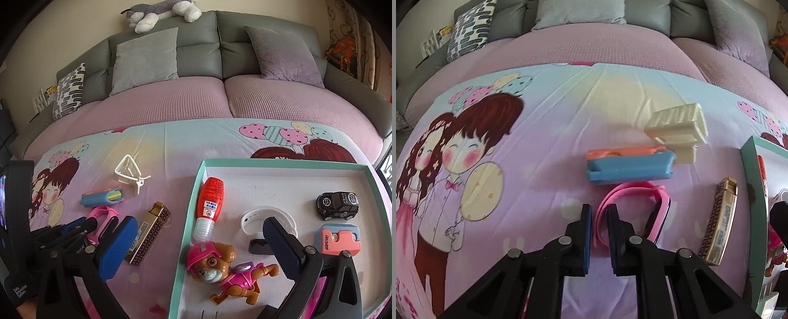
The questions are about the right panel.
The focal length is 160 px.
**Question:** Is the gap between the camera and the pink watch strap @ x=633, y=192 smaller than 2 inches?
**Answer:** nope

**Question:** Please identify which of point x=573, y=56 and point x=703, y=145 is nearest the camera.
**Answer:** Point x=703, y=145 is the nearer one.

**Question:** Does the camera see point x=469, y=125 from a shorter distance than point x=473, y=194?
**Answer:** nope

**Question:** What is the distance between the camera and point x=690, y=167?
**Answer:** I'd say 5.4 inches.

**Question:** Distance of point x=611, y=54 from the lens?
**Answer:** It's about 12.1 inches away.

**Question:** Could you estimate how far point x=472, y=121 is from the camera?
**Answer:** The depth is 7.5 inches.

